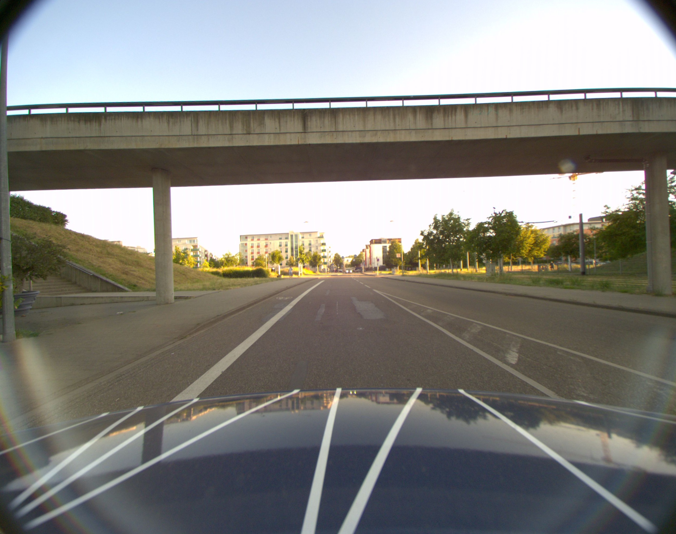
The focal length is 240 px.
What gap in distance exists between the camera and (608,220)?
22.8 m

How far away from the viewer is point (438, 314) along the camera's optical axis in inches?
315

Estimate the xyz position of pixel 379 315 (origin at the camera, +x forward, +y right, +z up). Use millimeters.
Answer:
(8047, 1372, -1556)

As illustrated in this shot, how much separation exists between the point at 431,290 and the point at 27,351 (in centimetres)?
1667

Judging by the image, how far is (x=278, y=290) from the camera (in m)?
15.6

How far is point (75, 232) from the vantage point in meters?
20.7

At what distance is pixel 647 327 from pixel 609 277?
71.8ft

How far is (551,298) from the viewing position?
10.7m

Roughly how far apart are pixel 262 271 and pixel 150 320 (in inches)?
1108

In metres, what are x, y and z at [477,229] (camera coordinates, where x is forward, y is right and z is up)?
(19.79, 11.54, 3.33)

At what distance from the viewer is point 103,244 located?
71.1 feet

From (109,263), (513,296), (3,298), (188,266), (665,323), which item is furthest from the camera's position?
(188,266)

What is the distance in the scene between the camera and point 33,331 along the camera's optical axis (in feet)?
21.1

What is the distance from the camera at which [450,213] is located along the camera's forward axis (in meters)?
26.6

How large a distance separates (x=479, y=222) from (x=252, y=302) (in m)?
19.9

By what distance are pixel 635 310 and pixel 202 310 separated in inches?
582

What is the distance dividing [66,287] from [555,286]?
2869 centimetres

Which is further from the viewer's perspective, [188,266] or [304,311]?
[188,266]

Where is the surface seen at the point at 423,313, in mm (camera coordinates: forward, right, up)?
(8305, 2941, -1518)

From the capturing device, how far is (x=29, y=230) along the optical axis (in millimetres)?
16413

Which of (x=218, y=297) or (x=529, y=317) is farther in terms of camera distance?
(x=218, y=297)

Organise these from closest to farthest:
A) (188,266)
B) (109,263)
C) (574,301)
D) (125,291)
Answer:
(574,301) → (125,291) → (109,263) → (188,266)

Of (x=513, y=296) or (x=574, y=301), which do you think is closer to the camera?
(x=574, y=301)
